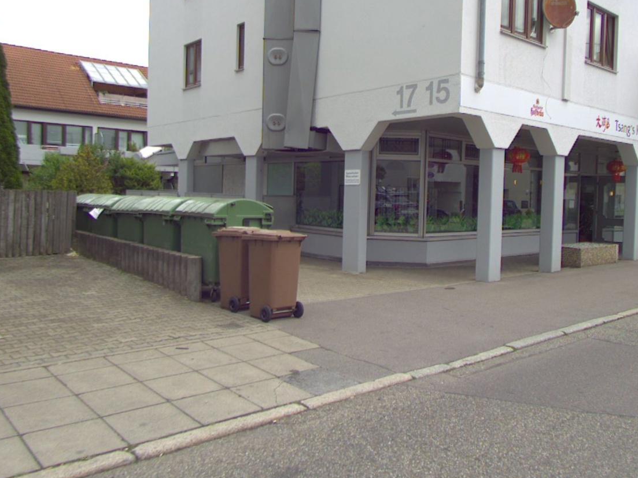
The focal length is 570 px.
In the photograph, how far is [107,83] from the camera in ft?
129

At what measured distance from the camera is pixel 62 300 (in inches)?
297

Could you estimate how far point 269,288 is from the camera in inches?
275

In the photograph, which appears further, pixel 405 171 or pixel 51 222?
pixel 405 171

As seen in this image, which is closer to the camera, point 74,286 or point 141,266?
point 74,286

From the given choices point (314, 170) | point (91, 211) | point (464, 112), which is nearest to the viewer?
point (464, 112)

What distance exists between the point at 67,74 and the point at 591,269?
3370 cm

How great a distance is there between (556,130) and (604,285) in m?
3.34

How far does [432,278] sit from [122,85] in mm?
35128

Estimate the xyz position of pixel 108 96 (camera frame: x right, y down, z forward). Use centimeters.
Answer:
(-1319, -858, 3534)

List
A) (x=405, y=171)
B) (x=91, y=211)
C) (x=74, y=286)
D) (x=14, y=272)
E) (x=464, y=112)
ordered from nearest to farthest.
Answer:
(x=74, y=286)
(x=14, y=272)
(x=464, y=112)
(x=91, y=211)
(x=405, y=171)

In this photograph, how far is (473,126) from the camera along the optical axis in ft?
34.6

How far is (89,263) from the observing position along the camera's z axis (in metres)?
10.6

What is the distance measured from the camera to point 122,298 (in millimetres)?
7804

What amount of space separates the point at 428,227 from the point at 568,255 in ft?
10.7

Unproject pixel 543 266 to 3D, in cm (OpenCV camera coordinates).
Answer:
(483, 56, 1250)

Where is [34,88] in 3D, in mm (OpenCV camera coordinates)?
(-16584, -8453, 32800)

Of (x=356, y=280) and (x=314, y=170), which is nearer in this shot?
(x=356, y=280)

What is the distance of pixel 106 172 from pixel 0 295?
77.5 ft

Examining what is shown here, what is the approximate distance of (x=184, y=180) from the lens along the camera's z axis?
1768 centimetres

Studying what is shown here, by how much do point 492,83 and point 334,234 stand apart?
550 cm

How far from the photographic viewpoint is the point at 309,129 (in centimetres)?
1265

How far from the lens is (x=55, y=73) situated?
35.3m
